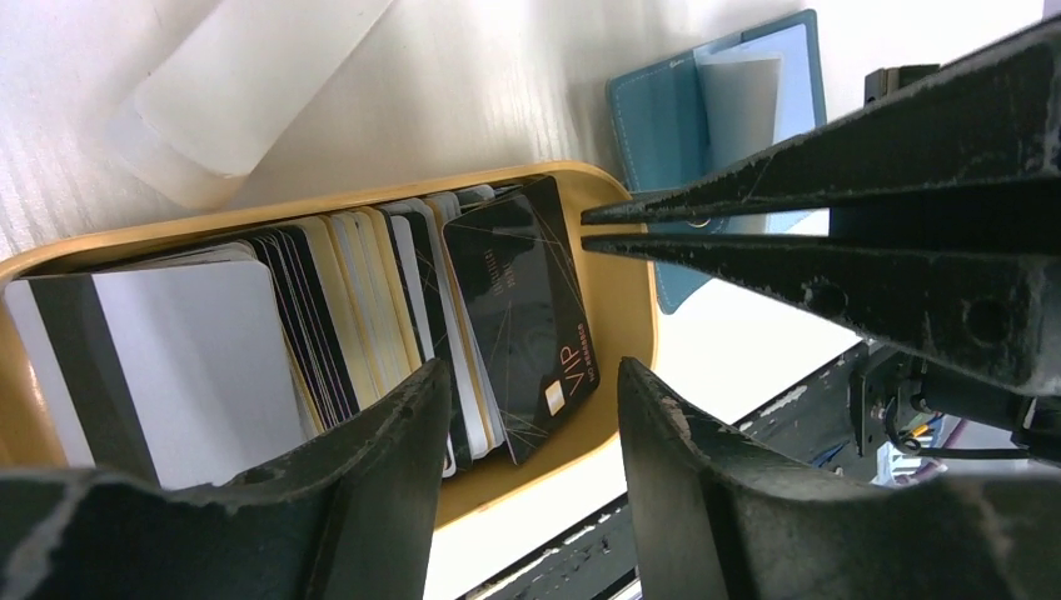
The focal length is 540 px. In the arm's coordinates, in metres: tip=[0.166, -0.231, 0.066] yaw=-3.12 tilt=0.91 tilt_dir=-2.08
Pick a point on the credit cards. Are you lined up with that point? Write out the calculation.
Credit cards: pixel (375, 313)
Spot straight below the gripper: (488, 351)
Offset right in the image ~ -0.035 m
Offset up in the image ~ 0.015 m
Image right, in the arm's axes = (cos(yaw), sin(yaw)) = (cos(-3.12), sin(-3.12)) = (-1.000, -0.022)
Image up, in the arm's axes = (-sin(yaw), cos(yaw)) = (0.022, -1.000)
Move = offset right * image right + offset up * image up = -0.035 * (-1.000, -0.022) + 0.015 * (0.022, -1.000) = (0.035, -0.014) m
New position = tip + move = (0.166, -0.231) + (0.035, -0.014) = (0.201, -0.245) m
Distance to move = sqrt(0.035**2 + (-0.014)**2) = 0.038 m
Lined up (within 0.02 m)? 0.038 >= 0.02, so no
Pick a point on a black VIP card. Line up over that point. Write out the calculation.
Black VIP card: pixel (521, 313)
Spot straight below the gripper: (488, 351)
Offset right in the image ~ 0.013 m
Offset up in the image ~ 0.011 m
Image right, in the arm's axes = (cos(yaw), sin(yaw)) = (cos(-3.12), sin(-3.12)) = (-1.000, -0.022)
Image up, in the arm's axes = (-sin(yaw), cos(yaw)) = (0.022, -1.000)
Move = offset right * image right + offset up * image up = 0.013 * (-1.000, -0.022) + 0.011 * (0.022, -1.000) = (-0.013, -0.011) m
New position = tip + move = (0.166, -0.231) + (-0.013, -0.011) = (0.153, -0.242) m
Distance to move = sqrt((-0.013)**2 + (-0.011)**2) = 0.017 m
Lined up already (within 0.02 m)? 0.017 < 0.02, so yes
